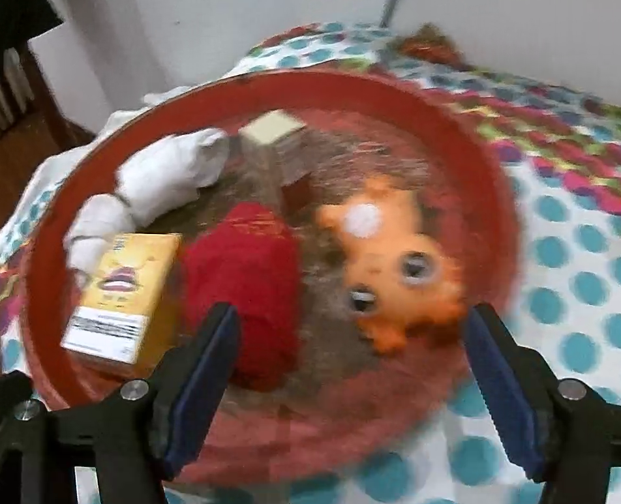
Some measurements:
The surface at [494, 62] — depth?
A: 14.4 in
B: 26.8 in
C: 4.2 in
D: 7.8 in
A
distance camera the surface at [276, 283]
A: 15.9 in
B: 7.5 in
B
How much distance separates the camera from the surface at [537, 437]?
A: 2.5 in
B: 1.1 in
C: 1.7 in
A
how far is the surface at [406, 70] from the surface at [433, 351] in real life
A: 6.5 in
B: 12.0 in
B
